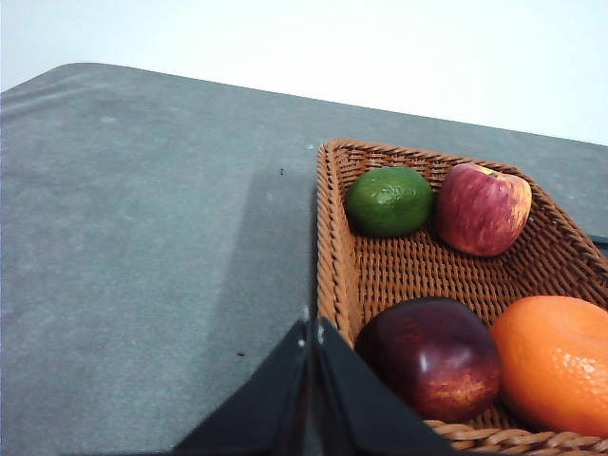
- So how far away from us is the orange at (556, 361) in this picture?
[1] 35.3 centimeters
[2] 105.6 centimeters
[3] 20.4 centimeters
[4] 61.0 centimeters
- [3]
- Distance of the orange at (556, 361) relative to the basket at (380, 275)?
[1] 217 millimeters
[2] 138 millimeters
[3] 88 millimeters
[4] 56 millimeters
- [2]
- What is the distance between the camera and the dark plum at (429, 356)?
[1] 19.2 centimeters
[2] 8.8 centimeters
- [1]
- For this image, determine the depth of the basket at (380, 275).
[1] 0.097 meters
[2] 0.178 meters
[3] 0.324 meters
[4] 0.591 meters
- [3]
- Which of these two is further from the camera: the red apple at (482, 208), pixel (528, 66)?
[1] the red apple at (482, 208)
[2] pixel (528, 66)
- [2]
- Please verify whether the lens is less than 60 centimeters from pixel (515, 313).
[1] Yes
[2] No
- [1]
